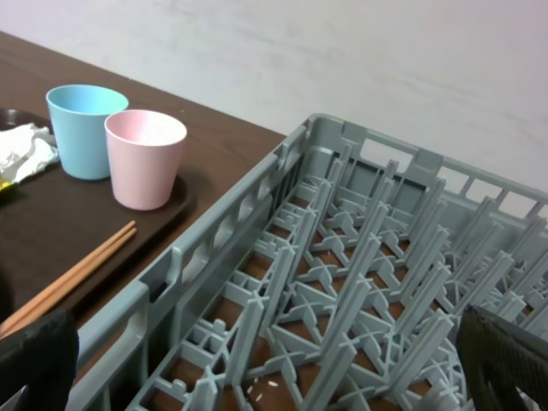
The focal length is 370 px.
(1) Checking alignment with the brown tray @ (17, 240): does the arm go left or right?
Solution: Aligning the TCP with the brown tray @ (17, 240) requires a shift to the left.
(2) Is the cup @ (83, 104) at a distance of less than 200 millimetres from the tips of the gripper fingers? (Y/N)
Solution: N
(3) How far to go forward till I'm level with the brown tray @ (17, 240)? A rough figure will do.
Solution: Depth-wise, along the approach, the brown tray @ (17, 240) lies in front of the fingers by 20 centimetres.
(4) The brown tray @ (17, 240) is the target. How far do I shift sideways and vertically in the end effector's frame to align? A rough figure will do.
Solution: In the tool frame, pointing the fingers straight at the brown tray @ (17, 240) calls for a shift of 22 centimetres left and 9 centimetres down.
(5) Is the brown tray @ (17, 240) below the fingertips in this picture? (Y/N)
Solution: N.
